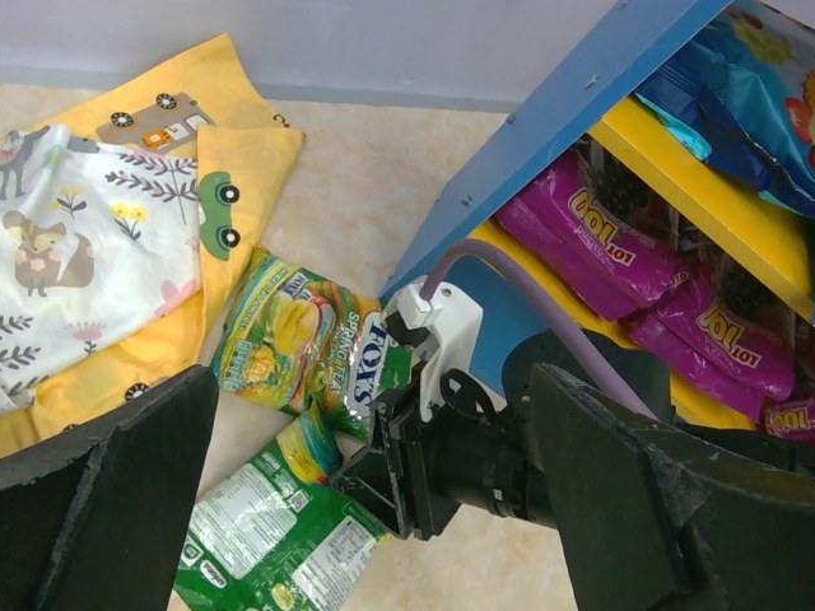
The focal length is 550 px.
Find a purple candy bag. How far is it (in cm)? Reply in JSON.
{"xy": [518, 219], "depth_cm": 40.0}
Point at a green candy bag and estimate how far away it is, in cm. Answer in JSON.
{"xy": [282, 537], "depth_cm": 38.2}
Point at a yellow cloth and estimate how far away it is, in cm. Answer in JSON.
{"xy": [248, 147], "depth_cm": 52.8}
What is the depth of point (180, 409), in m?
0.121
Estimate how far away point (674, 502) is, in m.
0.078
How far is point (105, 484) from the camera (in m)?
0.087
